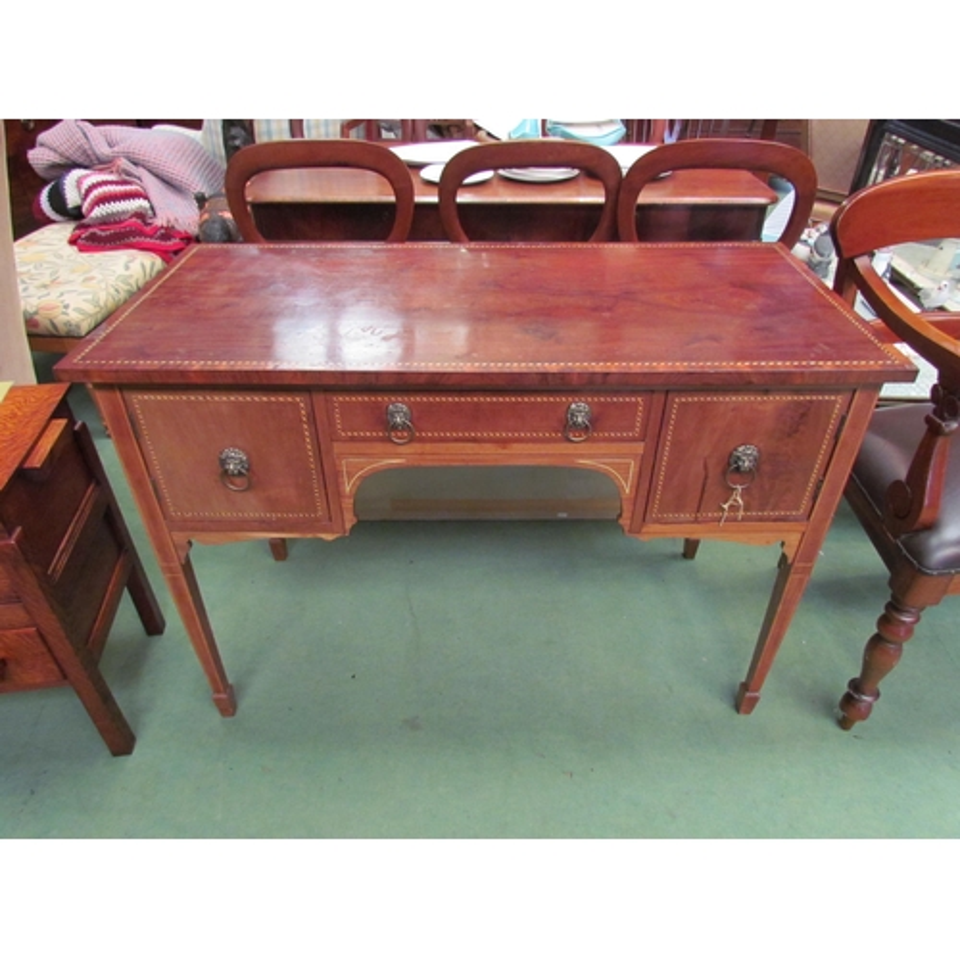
> In the real world, how long is the drawer front at (486,417)? Tell me briefly.
Approximately 47 centimeters.
> How long does the polished table top at (484,317) measure from end to end? Tell me briefly.
Roughly 130 centimeters at its longest.
> The table's front leg at (168,550) less wide than 9.5 centimeters? Write 1 for yes and 0 for no.
1
> The table's front leg at (168,550) length? Tell me briefly.
Roughly 59 centimeters.
